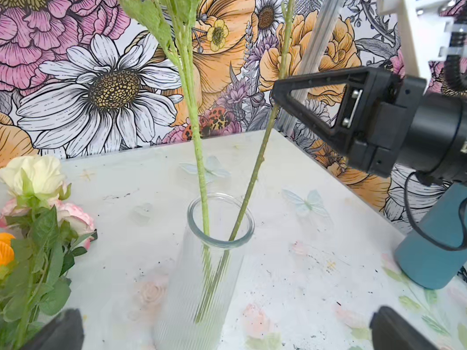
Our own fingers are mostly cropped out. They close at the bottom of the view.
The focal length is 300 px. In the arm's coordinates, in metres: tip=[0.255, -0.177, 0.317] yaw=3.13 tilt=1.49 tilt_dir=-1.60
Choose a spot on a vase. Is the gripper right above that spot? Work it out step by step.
Vase: at (201, 283)
Where the gripper would land: below the image
Offset right in the image ≈ 0.016 m
Offset up in the image ≈ 0.135 m
Image right, in the arm's axes = (cos(yaw), sin(yaw)) = (cos(3.13), sin(3.13)) = (-1.000, 0.012)
Image up, in the arm's axes = (-sin(yaw), cos(yaw)) = (-0.012, -1.000)
Move = offset right * image right + offset up * image up = 0.016 * (-1.000, 0.012) + 0.135 * (-0.012, -1.000) = (-0.018, -0.135) m
Goal = tip + move = (0.255, -0.177) + (-0.018, -0.135) = (0.237, -0.312) m
Length of the move = sqrt((-0.018)^2 + (-0.135)^2) = 0.136 m
Lined up (within 0.02 m)? 0.136 >= 0.02, so no
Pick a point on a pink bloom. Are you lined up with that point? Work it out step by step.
Pink bloom: at (254, 320)
Where the gripper would land: below the image
Offset right in the image ≈ 0.121 m
Offset up in the image ≈ 0.199 m
Image right, in the arm's axes = (cos(yaw), sin(yaw)) = (cos(3.13), sin(3.13)) = (-1.000, 0.012)
Image up, in the arm's axes = (-sin(yaw), cos(yaw)) = (-0.012, -1.000)
Move = offset right * image right + offset up * image up = 0.121 * (-1.000, 0.012) + 0.199 * (-0.012, -1.000) = (-0.123, -0.198) m
Goal = tip + move = (0.255, -0.177) + (-0.123, -0.198) = (0.132, -0.375) m
Length of the move = sqrt((-0.123)^2 + (-0.198)^2) = 0.233 m
Lined up (within 0.02 m)? 0.233 >= 0.02, so no
